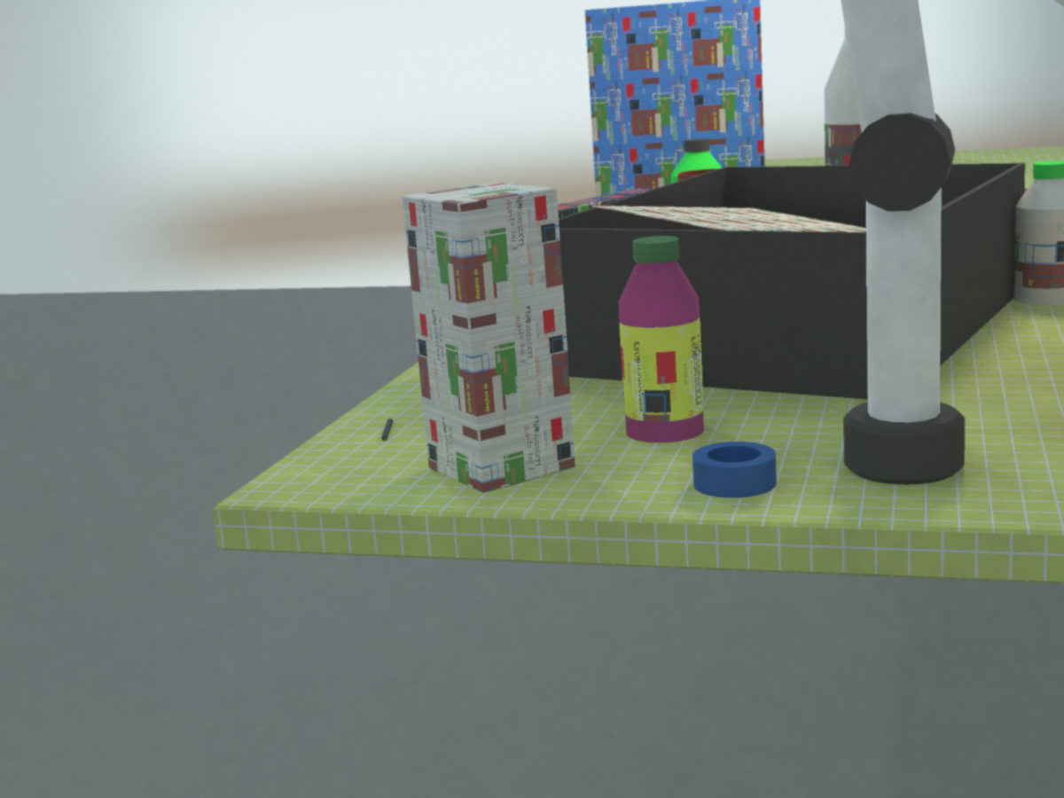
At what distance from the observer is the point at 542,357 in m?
0.839

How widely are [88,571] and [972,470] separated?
2558mm

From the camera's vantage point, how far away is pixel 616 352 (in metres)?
1.066

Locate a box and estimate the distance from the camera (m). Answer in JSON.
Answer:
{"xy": [490, 332], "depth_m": 0.815}

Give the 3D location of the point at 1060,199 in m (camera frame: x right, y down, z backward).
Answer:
(0.465, -0.175, -1.195)

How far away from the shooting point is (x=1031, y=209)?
47.37 inches

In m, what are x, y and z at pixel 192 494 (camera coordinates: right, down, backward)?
(-0.873, 0.245, -3.488)

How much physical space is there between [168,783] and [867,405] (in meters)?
1.608

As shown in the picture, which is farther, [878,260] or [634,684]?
[634,684]

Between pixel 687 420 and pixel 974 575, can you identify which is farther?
pixel 687 420

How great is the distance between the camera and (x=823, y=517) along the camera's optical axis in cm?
75.4

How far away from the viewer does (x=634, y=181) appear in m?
1.692

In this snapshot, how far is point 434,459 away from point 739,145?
92.3 cm

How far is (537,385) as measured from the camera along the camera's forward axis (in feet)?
2.761

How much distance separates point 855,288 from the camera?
0.953 m

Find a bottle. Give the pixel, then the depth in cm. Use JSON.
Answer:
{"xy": [1041, 238], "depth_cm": 120.3}

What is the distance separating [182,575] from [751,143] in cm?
178.9

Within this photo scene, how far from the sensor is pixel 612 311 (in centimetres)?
105.9

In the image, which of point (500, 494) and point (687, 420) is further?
point (687, 420)
